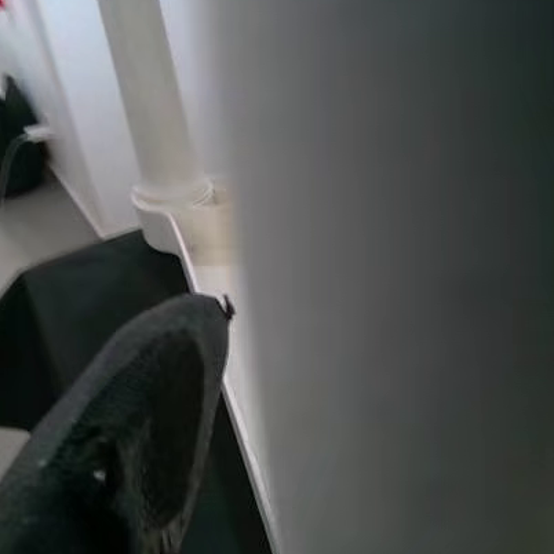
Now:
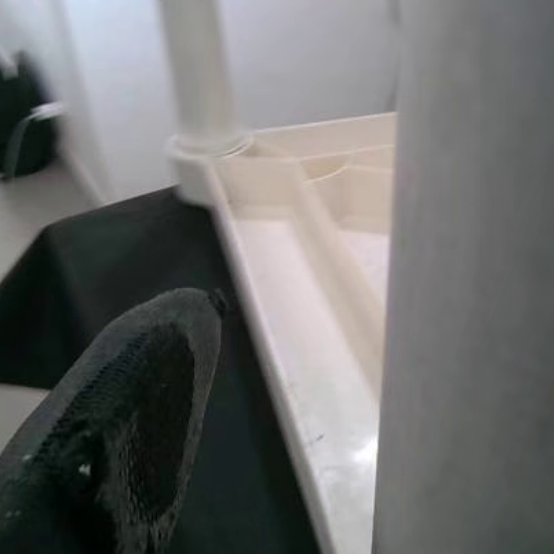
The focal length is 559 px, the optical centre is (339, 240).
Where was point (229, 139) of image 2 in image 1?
[189, 189]
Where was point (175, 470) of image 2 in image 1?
on the gripper
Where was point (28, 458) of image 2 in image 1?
on the gripper
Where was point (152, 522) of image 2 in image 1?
on the gripper
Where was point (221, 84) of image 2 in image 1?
[180, 137]
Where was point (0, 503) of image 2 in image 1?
on the gripper
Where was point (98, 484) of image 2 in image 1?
on the gripper
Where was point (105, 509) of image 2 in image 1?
on the gripper
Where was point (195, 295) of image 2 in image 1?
on the gripper
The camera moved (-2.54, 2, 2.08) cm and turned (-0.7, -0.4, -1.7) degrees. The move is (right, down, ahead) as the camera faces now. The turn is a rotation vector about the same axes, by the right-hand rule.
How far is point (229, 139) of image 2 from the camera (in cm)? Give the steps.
Same point in image 1: (189, 189)
Lens distortion: small
Corrected for the turn = (189, 189) rotated by (0.7, 0.4, 1.7) degrees = (195, 178)
Disparity in y = 178 − 139 = 39 px
Pixels from centre = 178 − 240 = -62 px
Depth = (focal length × move down − pixels from centre × move ahead) ÷ disparity = (559 × 2 − (-62) × 2.08) ÷ 39 = (1118 − (-128.96)) ÷ 39 = 1246.96 ÷ 39 = 32.0 cm
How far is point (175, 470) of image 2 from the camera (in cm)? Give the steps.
Same point in image 1: it moves with the camera, so can't triangulate
Depth ≈ 7.5 cm
